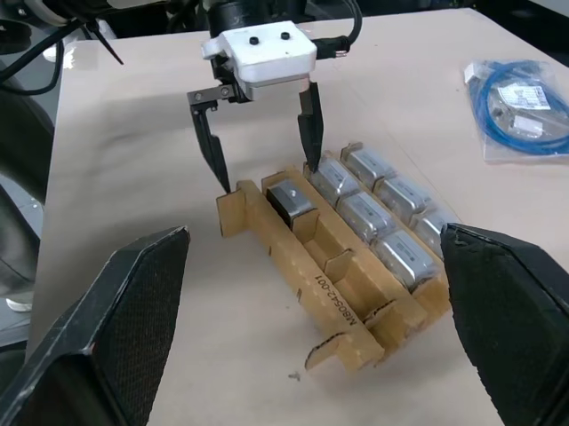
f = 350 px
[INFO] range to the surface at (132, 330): 0.065 meters
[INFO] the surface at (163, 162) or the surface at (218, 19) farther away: the surface at (163, 162)
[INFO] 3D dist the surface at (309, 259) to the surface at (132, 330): 0.212 meters
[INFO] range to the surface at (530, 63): 0.474 meters
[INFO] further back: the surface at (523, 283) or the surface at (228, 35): the surface at (228, 35)
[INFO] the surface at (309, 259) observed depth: 0.271 meters
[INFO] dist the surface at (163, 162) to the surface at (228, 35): 0.194 meters
